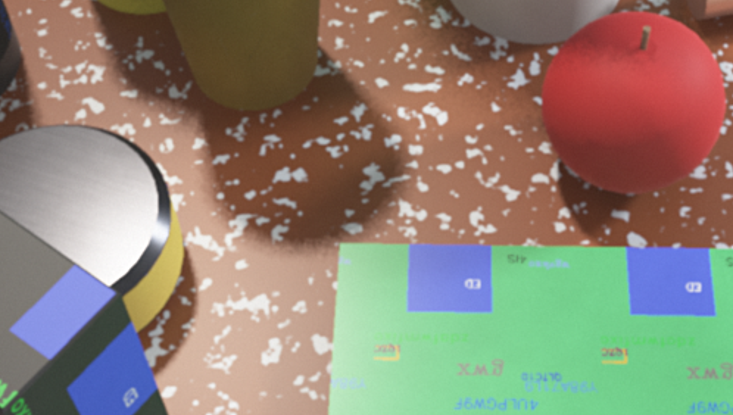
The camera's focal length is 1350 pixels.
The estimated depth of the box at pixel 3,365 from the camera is 30.0 cm.
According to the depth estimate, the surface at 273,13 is 49.4 cm from the camera.
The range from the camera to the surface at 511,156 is 52.7 cm.
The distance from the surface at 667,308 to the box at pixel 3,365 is 25.5 cm.
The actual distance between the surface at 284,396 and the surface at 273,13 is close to 13.8 cm.
